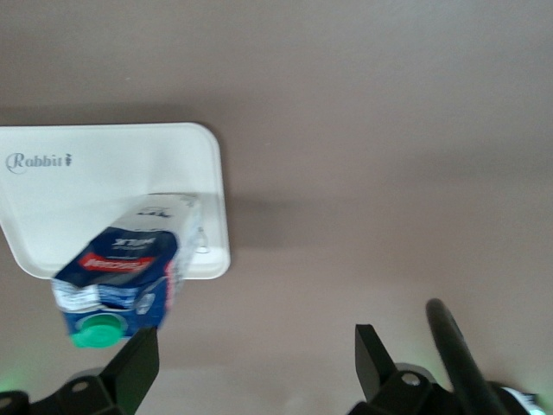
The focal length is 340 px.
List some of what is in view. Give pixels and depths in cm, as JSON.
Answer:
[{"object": "tray", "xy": [104, 172], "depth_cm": 41.2}, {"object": "milk", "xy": [120, 277], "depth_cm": 25.5}]

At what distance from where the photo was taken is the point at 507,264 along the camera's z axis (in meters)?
0.46

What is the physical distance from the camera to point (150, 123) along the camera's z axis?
0.39 meters

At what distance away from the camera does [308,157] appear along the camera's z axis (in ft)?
1.33

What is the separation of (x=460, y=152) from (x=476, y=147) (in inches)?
0.72

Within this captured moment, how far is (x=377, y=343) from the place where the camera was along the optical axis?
0.423 ft

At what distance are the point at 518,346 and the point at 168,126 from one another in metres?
0.61

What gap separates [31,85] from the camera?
0.38 metres

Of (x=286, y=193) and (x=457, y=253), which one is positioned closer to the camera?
(x=286, y=193)

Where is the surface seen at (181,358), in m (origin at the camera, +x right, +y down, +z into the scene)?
(-0.162, 0.250, 0.556)

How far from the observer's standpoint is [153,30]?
351 millimetres

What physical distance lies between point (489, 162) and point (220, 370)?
512 mm

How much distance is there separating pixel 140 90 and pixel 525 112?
43.8 cm

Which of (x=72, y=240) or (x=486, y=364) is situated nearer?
(x=72, y=240)

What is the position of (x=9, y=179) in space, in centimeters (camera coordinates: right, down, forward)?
(-34.0, -3.7, 41.9)

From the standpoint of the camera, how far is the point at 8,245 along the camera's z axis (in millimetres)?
462

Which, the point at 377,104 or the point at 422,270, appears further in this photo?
the point at 422,270

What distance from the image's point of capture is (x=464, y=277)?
473mm
